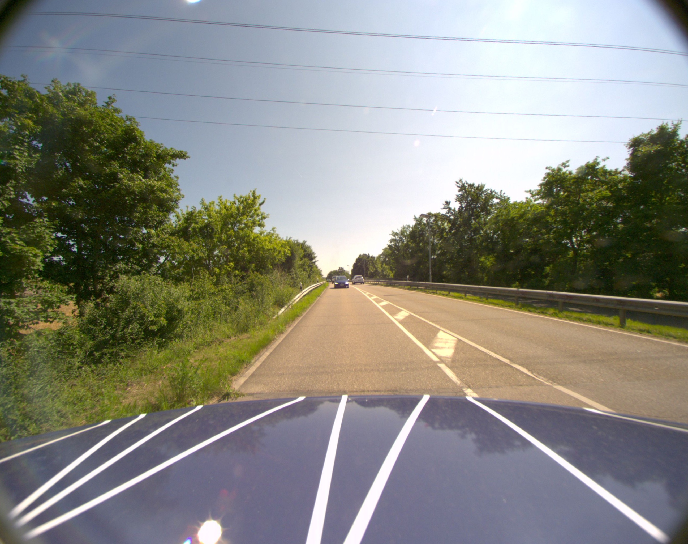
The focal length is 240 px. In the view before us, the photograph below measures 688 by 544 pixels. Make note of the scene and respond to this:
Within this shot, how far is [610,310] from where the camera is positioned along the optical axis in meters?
6.47

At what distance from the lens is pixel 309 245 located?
33.7 m

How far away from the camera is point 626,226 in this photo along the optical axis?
36.2 feet

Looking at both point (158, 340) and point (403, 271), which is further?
point (403, 271)

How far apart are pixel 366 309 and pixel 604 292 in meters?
13.1

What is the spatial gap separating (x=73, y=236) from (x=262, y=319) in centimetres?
680

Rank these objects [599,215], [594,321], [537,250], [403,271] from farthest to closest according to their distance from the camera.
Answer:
[403,271]
[537,250]
[599,215]
[594,321]

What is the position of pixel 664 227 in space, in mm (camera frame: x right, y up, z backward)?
(12424, 1827, -9407)

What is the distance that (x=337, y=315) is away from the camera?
9.90 m

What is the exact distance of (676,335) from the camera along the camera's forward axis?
6702 millimetres

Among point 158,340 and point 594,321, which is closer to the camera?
point 158,340

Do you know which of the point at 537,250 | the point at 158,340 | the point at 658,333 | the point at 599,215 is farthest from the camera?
the point at 537,250

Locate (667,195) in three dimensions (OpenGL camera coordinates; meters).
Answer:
(12.78, 3.13, -9.57)

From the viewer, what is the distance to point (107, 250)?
816 cm

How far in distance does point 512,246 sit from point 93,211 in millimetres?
20894

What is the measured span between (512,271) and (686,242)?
9.18m

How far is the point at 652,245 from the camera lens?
30.5 feet

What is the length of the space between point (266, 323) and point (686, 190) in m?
15.3

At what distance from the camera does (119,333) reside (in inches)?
202

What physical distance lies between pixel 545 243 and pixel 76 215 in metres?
20.8

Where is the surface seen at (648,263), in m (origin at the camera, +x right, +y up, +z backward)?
(12.80, 0.49, -10.22)

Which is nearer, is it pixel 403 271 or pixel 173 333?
pixel 173 333

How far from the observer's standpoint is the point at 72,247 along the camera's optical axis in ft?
22.6
